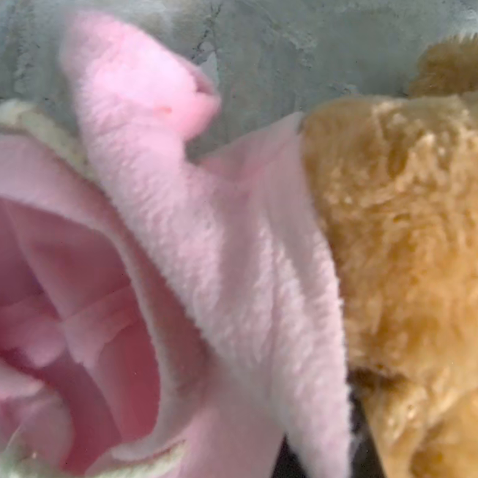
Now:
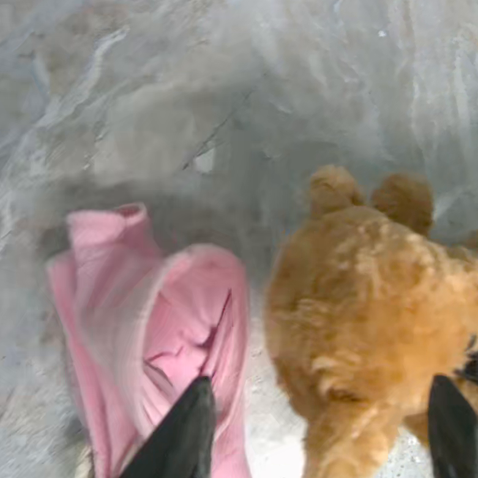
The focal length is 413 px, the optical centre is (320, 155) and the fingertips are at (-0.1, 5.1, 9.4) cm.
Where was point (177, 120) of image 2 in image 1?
[142, 18]
